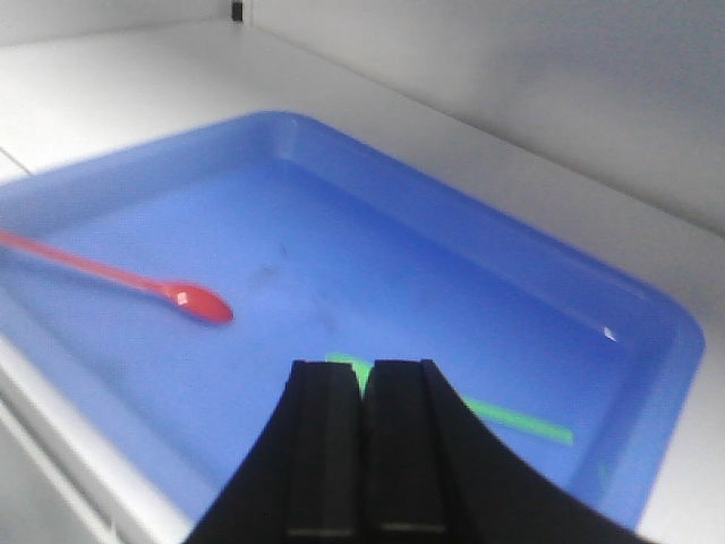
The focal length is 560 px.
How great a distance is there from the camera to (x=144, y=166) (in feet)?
1.107

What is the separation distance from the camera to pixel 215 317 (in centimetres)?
27.2

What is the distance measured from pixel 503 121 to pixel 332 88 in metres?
0.183

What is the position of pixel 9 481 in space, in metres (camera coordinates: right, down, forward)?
(-0.168, 0.108, 0.268)

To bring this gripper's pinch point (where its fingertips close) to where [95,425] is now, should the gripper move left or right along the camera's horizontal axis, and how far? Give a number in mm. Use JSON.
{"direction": "left", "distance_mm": 92}

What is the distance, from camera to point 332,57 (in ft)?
2.102

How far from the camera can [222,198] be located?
0.372 meters

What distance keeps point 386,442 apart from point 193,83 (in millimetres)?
518

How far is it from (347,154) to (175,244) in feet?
0.469

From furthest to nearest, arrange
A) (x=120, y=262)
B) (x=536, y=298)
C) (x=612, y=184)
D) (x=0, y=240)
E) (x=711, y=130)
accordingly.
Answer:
(x=612, y=184) → (x=711, y=130) → (x=536, y=298) → (x=120, y=262) → (x=0, y=240)

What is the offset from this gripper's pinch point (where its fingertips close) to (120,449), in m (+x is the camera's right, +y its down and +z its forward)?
(-0.081, 0.035, 0.069)

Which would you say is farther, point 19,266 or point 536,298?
point 536,298

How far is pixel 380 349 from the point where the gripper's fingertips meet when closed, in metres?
0.165

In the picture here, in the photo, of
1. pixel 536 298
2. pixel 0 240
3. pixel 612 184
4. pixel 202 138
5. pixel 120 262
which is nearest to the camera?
pixel 0 240

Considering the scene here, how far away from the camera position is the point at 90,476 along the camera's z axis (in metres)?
0.212

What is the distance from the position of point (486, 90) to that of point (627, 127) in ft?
0.436

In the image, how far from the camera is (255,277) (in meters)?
0.313

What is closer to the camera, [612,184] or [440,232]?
[440,232]

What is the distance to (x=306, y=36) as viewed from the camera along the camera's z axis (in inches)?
25.66

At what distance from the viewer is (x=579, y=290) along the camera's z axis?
330mm

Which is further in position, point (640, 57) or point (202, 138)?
point (640, 57)

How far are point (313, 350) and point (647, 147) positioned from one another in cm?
35.4

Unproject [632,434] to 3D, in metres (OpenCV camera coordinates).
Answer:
(0.115, 0.076, 0.239)

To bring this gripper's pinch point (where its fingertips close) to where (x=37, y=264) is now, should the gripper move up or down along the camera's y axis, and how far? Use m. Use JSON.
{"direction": "up", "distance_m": 0.025}

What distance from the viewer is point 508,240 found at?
350 mm

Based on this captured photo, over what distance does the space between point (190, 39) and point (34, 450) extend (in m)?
0.526

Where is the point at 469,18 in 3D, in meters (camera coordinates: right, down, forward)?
(0.100, -0.220, 0.524)
